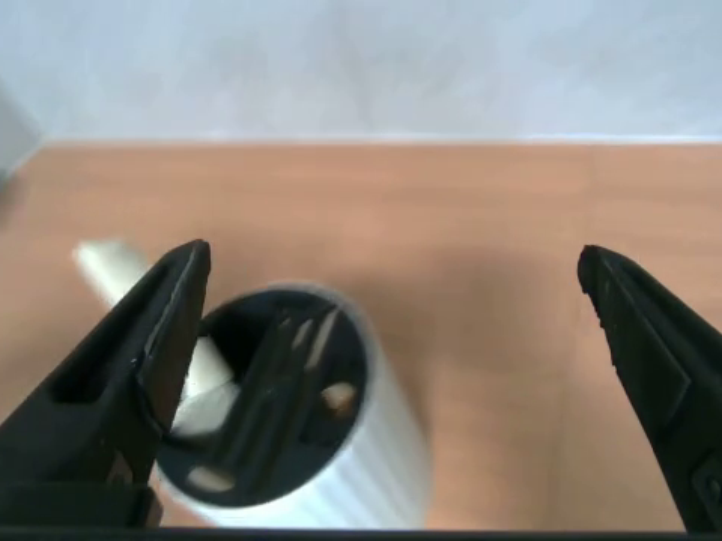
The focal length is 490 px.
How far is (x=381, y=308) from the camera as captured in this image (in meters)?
0.541

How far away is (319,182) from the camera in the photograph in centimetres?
72.8

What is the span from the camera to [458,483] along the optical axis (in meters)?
0.404

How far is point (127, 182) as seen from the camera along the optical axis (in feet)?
2.919

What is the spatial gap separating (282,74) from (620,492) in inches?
25.35

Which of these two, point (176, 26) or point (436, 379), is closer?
point (436, 379)

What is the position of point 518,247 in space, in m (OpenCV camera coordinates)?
(0.175, -0.026, 0.546)

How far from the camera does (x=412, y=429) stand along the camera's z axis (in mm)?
362

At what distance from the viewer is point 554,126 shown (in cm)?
62.1

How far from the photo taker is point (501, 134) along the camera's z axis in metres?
0.657

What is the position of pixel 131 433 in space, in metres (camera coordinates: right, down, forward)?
(-0.038, 0.027, 0.080)

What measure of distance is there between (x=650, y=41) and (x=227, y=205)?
0.585m

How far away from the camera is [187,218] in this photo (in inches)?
29.97

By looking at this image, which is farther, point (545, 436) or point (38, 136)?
point (38, 136)

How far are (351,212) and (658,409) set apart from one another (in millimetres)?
585

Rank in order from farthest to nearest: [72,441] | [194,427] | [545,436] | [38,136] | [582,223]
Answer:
[38,136], [582,223], [545,436], [194,427], [72,441]

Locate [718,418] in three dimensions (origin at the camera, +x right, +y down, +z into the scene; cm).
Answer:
(5.6, 2.3, 7.5)

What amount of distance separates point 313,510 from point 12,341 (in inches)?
24.72

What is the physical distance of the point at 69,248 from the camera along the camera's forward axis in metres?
0.793

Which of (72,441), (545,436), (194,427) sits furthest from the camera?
(545,436)

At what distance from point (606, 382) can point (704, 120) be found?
348 millimetres

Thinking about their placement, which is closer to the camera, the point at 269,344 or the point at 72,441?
the point at 72,441

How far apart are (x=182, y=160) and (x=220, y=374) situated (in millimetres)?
672
